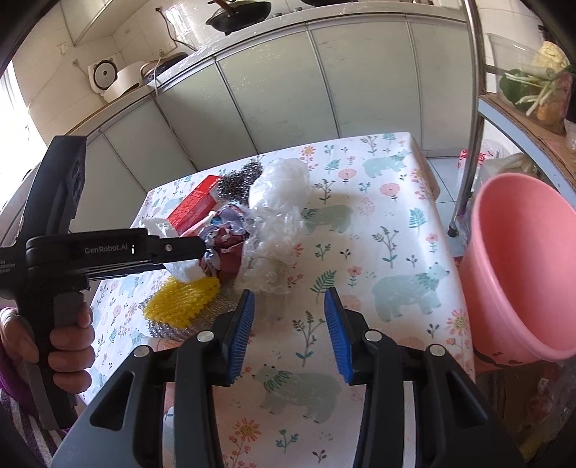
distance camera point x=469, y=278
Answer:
about 162 millimeters
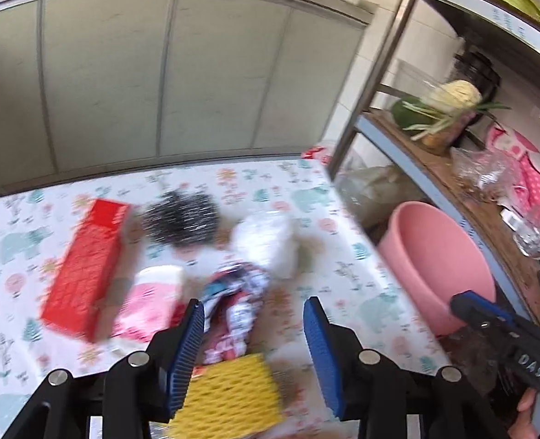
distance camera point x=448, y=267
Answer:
about 459 millimeters
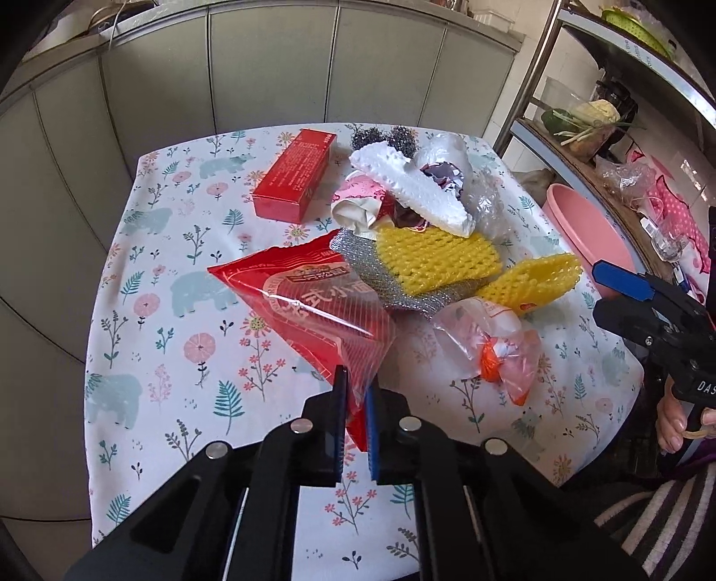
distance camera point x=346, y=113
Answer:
about 851 millimeters
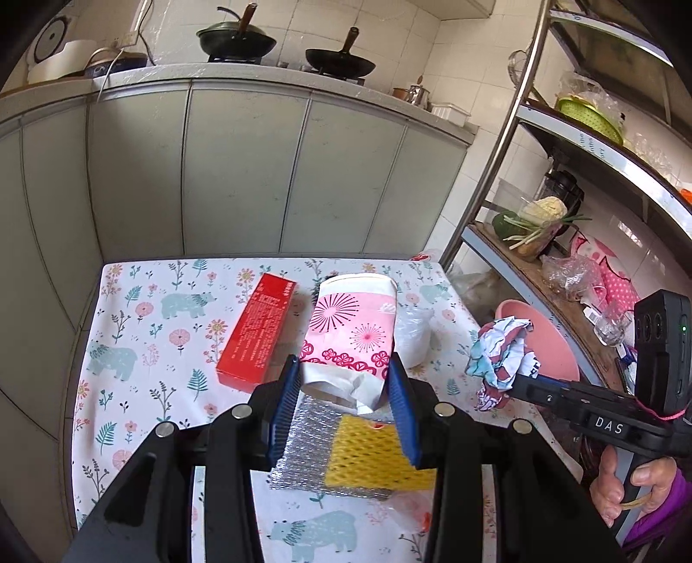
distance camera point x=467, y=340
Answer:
about 348 millimeters
